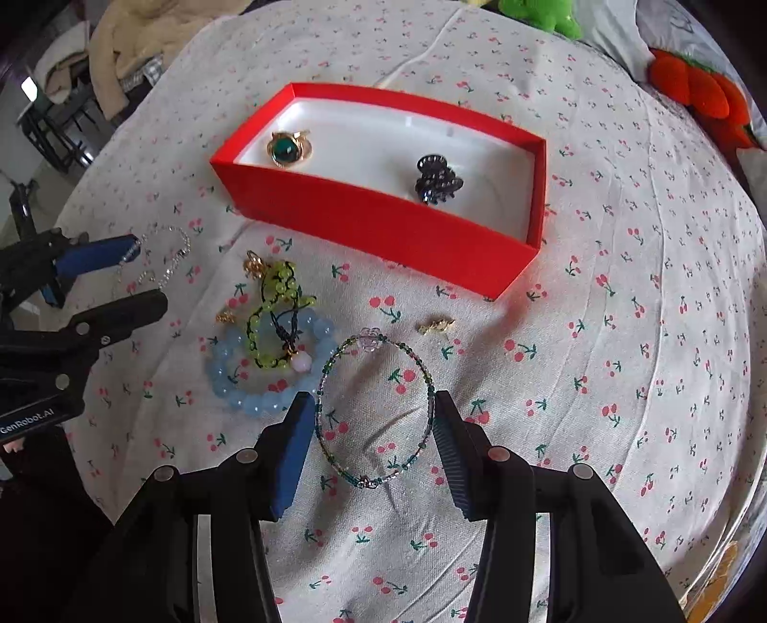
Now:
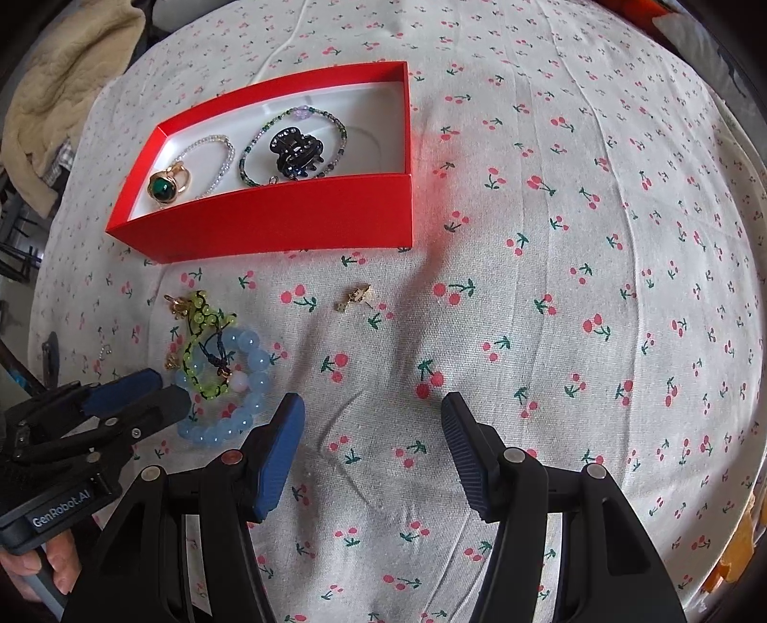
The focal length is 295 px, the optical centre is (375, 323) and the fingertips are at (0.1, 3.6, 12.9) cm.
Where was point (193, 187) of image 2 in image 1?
[312, 162]
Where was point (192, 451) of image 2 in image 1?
[223, 412]
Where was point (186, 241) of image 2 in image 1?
[288, 209]
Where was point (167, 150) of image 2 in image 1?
[291, 112]
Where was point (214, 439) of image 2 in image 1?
[254, 407]
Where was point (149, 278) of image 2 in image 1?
[227, 225]
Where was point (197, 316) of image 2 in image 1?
[279, 285]
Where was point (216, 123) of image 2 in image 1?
[351, 110]
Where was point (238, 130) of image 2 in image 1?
[373, 127]
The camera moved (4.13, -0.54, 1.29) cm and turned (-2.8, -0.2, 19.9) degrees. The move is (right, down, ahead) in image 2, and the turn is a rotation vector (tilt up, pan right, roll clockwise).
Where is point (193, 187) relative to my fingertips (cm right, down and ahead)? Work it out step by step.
Same point in image 1: (312, 162)
Lens distortion: too large to triangulate
Estimated depth ≈ 13.6 cm
Right of the camera ≈ -10.7 cm
Down from the camera ≈ -8.0 cm
Offset = (right, down, depth) - fingertips = (-10.7, -8.0, 13.6) - (0.1, 3.6, 12.9) = (-10.8, -11.6, 0.7) cm
Would the fingertips close on that exact spot? no
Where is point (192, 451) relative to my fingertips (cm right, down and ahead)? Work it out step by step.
Same point in image 1: (223, 412)
Lens distortion: too large to triangulate
Estimated depth ≈ 13.6 cm
Right of the camera ≈ -10.6 cm
Down from the camera ≈ 7.4 cm
Offset = (right, down, depth) - fingertips = (-10.6, 7.4, 13.6) - (0.1, 3.6, 12.9) = (-10.7, 3.8, 0.7) cm
Would the fingertips close on that exact spot? no
